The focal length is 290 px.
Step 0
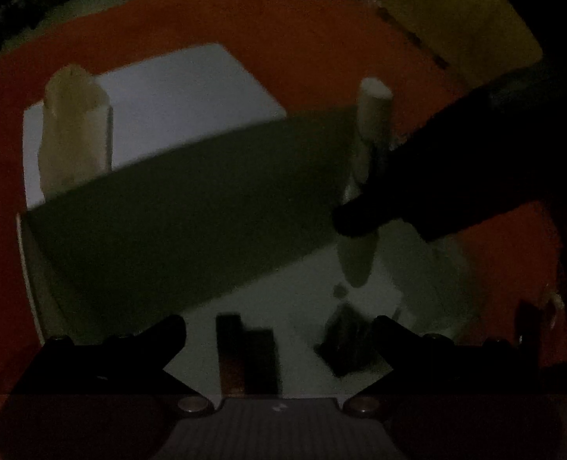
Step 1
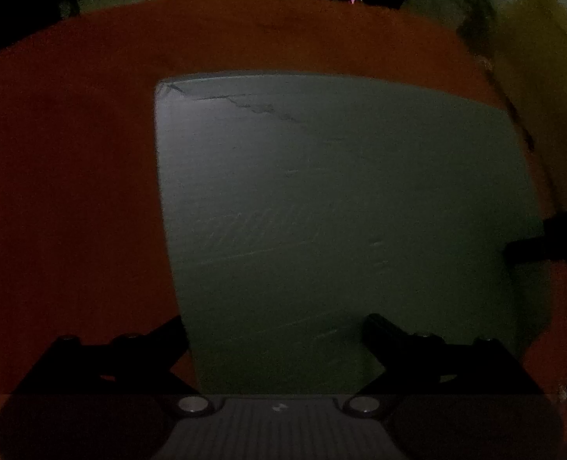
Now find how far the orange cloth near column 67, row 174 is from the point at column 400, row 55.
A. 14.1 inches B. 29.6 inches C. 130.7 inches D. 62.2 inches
B
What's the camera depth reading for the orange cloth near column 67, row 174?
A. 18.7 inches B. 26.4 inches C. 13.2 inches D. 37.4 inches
C
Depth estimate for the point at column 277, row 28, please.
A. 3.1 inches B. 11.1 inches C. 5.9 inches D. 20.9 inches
D
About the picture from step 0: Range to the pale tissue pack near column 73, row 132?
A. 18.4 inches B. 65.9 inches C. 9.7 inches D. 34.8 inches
C
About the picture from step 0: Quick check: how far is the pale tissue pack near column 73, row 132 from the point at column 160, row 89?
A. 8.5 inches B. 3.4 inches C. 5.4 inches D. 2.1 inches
C
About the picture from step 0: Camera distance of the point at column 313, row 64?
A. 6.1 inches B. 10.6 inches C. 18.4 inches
C
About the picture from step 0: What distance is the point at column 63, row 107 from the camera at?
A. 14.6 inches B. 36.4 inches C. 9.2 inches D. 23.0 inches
C
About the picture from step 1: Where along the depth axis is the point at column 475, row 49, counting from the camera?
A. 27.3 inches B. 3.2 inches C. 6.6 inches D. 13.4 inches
A
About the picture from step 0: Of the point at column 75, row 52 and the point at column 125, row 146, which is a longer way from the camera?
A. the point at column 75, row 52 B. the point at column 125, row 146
A
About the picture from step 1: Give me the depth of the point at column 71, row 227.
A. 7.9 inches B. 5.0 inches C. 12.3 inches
C
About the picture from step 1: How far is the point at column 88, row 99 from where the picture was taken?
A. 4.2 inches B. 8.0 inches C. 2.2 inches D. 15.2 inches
D
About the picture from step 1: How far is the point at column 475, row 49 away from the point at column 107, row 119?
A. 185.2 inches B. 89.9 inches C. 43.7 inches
C
